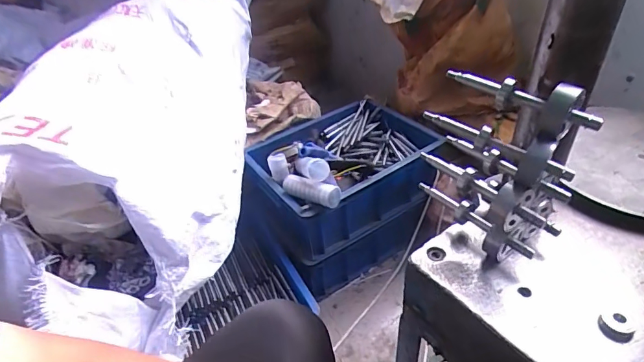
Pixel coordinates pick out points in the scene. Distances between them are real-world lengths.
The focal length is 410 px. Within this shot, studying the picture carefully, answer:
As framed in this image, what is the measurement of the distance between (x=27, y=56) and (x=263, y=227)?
112.2 centimetres

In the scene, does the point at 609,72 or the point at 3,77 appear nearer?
the point at 609,72

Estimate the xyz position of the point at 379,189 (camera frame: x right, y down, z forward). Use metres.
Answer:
(0.128, 0.019, 0.930)

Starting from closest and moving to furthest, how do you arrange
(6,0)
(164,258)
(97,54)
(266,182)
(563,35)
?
(563,35)
(164,258)
(97,54)
(266,182)
(6,0)

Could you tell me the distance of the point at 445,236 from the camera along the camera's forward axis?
20.99 inches

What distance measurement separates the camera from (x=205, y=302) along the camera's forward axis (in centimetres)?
95.4

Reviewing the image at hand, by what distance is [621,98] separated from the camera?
0.94 metres

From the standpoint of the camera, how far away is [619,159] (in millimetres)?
587

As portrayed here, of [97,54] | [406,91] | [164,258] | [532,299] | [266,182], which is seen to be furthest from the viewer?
[406,91]

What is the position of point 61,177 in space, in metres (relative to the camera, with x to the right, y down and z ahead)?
(-0.367, -0.004, 0.582)

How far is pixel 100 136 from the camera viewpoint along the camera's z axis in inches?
37.66

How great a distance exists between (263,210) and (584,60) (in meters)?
0.80

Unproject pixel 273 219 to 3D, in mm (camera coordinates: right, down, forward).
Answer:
(-121, 97, 1037)

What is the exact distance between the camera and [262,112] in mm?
1096

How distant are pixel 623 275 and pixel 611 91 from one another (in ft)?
2.17

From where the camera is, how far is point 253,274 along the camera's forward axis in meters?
0.96

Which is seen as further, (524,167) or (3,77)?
(3,77)

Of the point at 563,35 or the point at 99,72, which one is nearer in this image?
the point at 563,35

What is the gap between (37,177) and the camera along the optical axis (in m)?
0.57

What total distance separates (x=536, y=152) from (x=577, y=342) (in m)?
0.19

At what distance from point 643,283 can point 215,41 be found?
2.930 ft

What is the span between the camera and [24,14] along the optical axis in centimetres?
148.4

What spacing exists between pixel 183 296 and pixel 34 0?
62.41 inches
